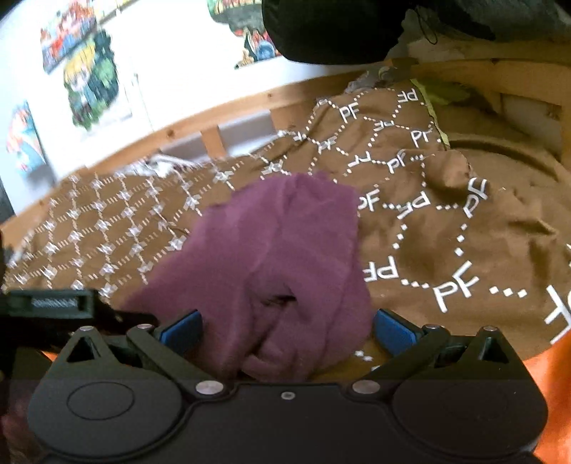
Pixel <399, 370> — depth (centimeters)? Estimated at 6.4 cm.
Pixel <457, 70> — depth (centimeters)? Estimated at 32.8 cm.
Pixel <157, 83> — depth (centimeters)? Estimated at 61.0 cm.
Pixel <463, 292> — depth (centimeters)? Estimated at 13.2 cm.
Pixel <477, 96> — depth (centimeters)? Estimated at 29.6 cm.
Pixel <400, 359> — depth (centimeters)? Estimated at 6.9 cm.
